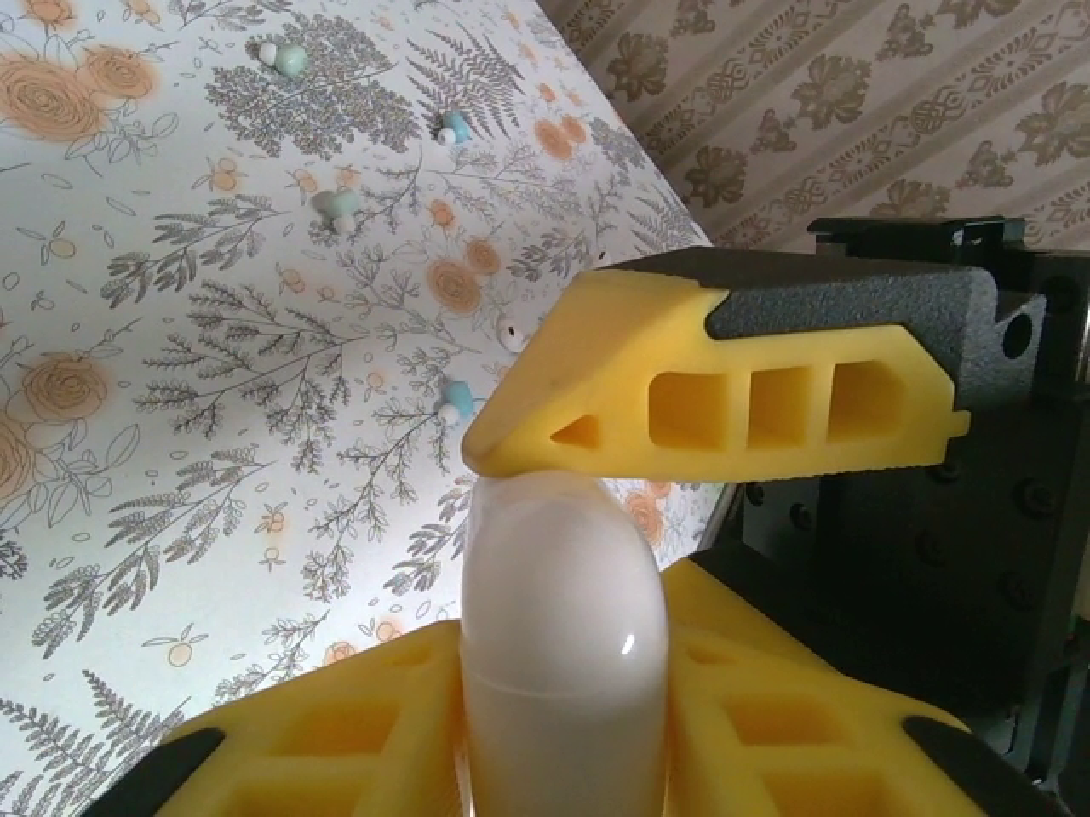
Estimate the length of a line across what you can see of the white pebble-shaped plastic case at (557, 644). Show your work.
True size ≈ 2.2 cm
Endpoints: (460, 644), (668, 644)
Apparent size = 668 - 460 = 208 px
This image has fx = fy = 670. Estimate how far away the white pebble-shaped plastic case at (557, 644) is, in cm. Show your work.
Depth = focal length * true size / apparent size = 670 * 2.2 / 208 = 7.1 cm
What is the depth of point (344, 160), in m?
0.404
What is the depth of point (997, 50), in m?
0.554
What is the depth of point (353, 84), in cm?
43.4
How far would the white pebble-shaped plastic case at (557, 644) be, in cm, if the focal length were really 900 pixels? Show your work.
Depth = focal length * true size / apparent size = 900 * 2.2 / 208 = 9.5 cm
